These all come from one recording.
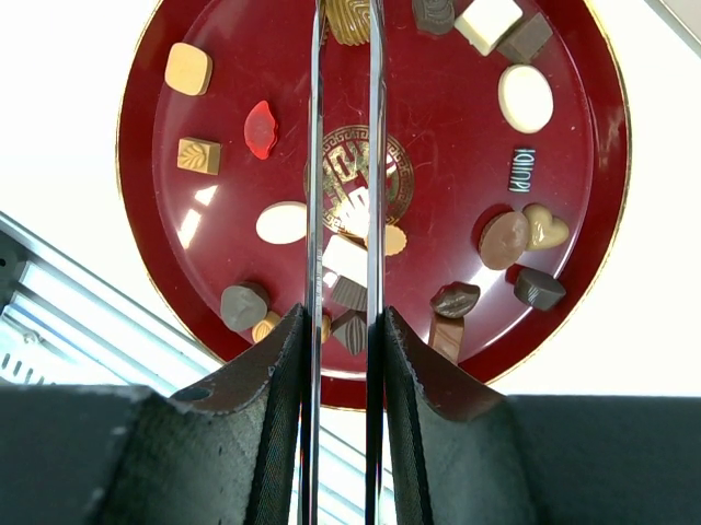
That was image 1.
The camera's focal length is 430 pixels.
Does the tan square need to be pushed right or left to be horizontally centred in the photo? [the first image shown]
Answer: right
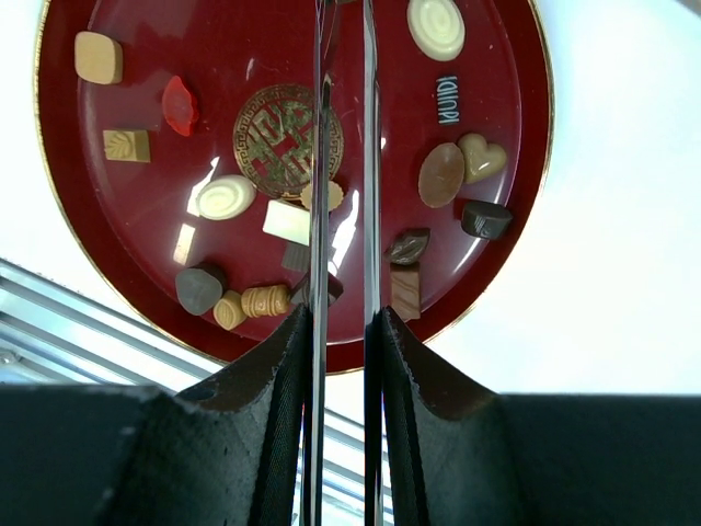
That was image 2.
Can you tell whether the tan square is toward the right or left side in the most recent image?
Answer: left
